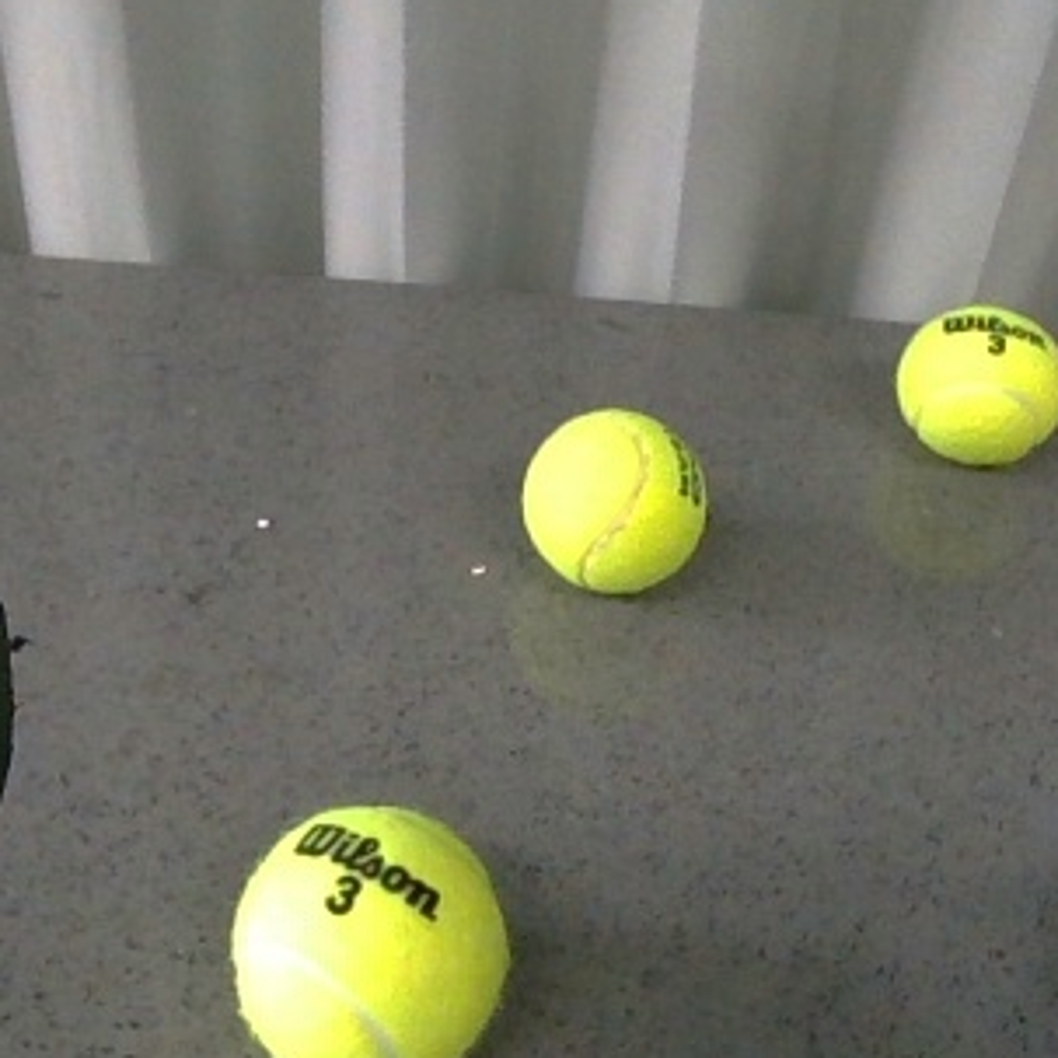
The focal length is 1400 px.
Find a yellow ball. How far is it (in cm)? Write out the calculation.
Pixel: (982, 382)
Edge pixels: (982, 305), (982, 466)
Size in pixels = 466 - 305 = 161 px
True size ≈ 6.9 cm
Depth = focal length · true size / size in pixels = 1400 · 6.9 / 161 = 60.0 cm
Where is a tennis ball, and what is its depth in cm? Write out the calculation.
Pixel: (368, 923)
Edge pixels: (232, 951), (508, 951)
Size in pixels = 508 - 232 = 276 px
True size ≈ 6.8 cm
Depth = focal length · true size / size in pixels = 1400 · 6.8 / 276 = 34.5 cm
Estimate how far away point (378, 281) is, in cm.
72.6
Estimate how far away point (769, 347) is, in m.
0.69
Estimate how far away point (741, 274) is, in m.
0.72
